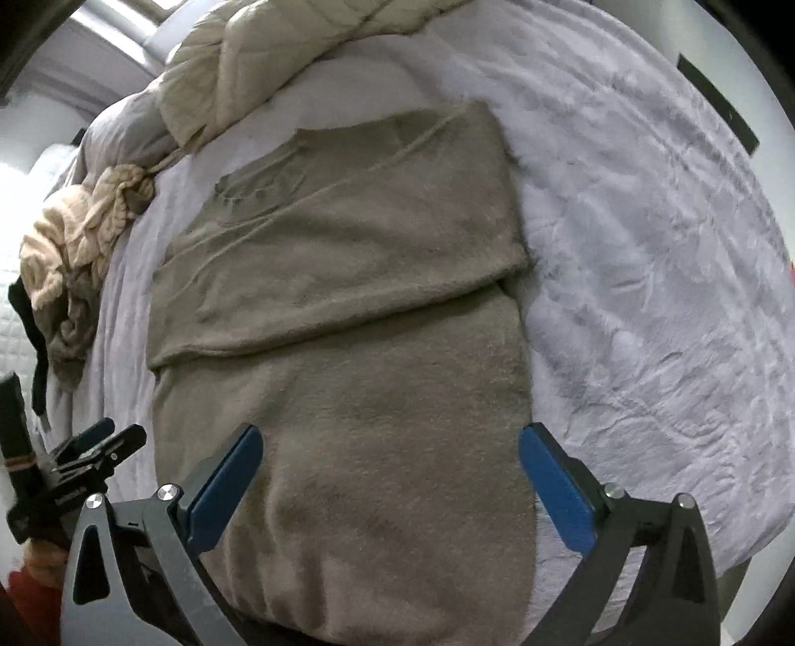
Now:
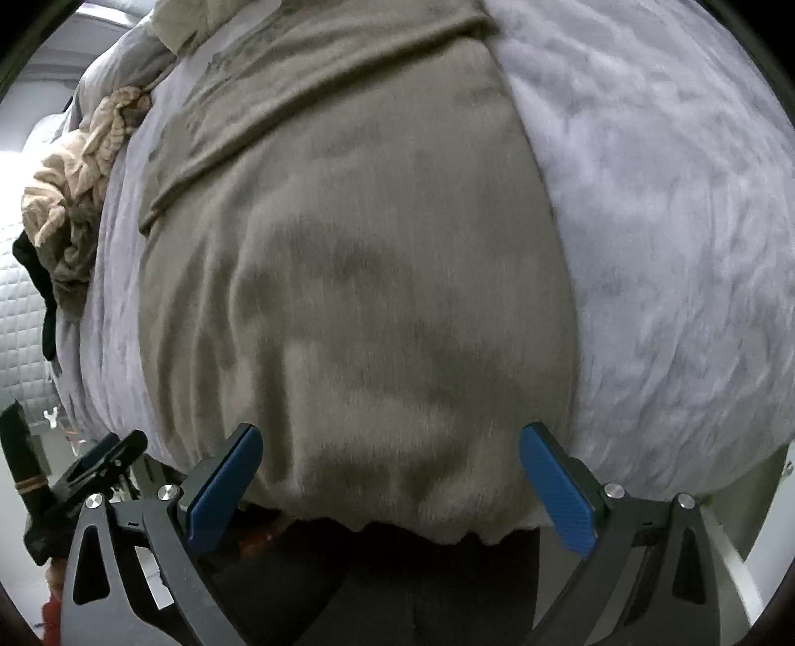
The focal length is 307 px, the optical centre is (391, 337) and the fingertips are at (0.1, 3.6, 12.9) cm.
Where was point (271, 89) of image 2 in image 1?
[289, 286]
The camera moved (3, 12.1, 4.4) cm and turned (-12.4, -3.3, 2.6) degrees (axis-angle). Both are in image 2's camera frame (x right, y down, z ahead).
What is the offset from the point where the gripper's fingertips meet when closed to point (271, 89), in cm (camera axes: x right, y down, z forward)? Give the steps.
In image 1: (289, 286)
Lens distortion: too large to triangulate
Depth ≈ 17.3 cm
Right of the camera ≈ -9.8 cm
Down from the camera ≈ -20.2 cm
Offset = (right, down, depth) − fingertips = (-9.8, -20.2, 17.3) − (0.1, 3.6, 12.9) = (-9.9, -23.8, 4.4) cm
Between the fingers? no
